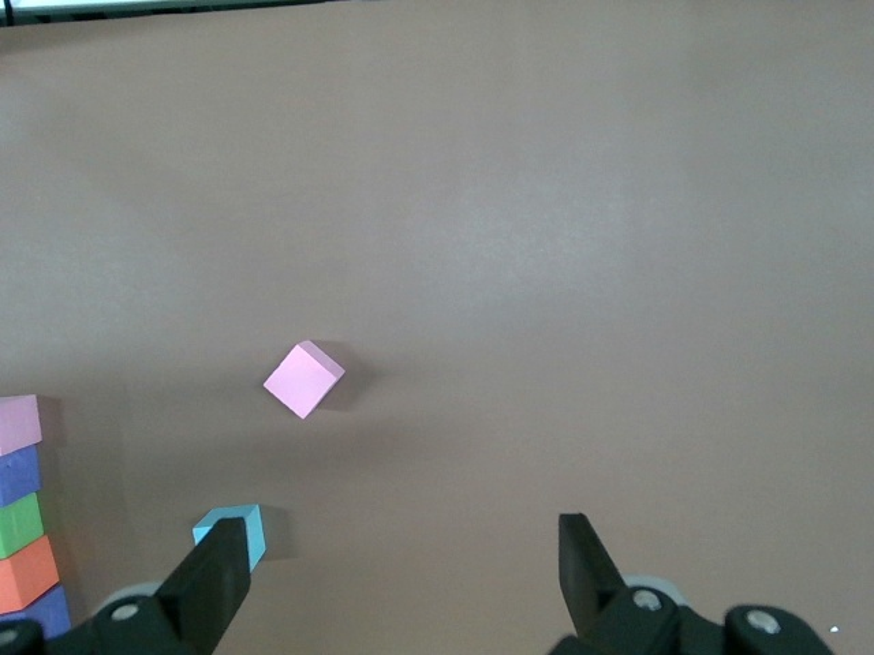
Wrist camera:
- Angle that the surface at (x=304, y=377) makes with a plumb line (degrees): 88
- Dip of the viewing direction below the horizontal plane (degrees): 86
